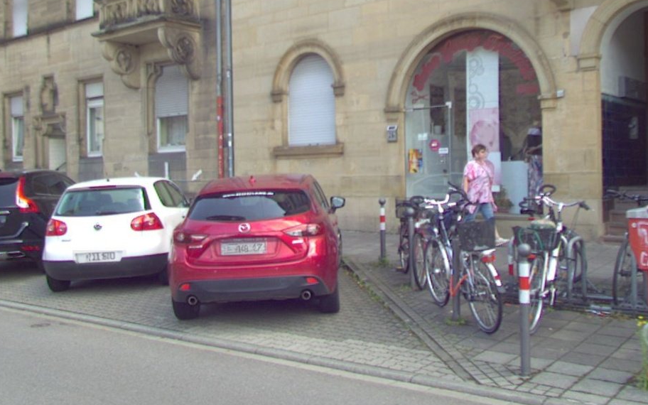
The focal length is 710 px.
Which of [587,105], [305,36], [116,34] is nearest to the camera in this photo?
[587,105]

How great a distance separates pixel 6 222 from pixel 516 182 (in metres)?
8.46

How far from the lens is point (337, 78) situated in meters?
13.8

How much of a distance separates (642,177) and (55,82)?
15.5 meters

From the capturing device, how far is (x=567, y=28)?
11022 millimetres

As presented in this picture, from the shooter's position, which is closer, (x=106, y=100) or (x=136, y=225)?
(x=136, y=225)

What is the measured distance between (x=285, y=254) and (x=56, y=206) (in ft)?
13.2

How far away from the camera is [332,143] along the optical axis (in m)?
14.2

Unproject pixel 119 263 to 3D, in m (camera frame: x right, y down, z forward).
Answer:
(-2.62, 0.76, 9.01)

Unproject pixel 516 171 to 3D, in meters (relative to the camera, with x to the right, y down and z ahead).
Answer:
(3.36, -0.53, 12.53)

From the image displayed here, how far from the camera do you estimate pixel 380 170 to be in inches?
523

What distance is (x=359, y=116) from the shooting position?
13536mm

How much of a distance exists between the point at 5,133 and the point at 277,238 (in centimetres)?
1830

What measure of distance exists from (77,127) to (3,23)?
513 cm

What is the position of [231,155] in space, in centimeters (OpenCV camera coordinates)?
(-207, -101, 1571)

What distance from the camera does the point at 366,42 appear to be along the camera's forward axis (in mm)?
13364

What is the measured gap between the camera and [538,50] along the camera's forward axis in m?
11.3

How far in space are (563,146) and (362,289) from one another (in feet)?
14.6

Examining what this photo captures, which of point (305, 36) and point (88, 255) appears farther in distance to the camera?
point (305, 36)

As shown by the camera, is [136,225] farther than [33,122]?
No

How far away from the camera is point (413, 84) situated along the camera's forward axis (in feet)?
43.7

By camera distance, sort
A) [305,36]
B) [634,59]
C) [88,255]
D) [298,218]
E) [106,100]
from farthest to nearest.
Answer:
[106,100] > [305,36] > [634,59] > [88,255] > [298,218]

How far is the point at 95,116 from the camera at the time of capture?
19996mm
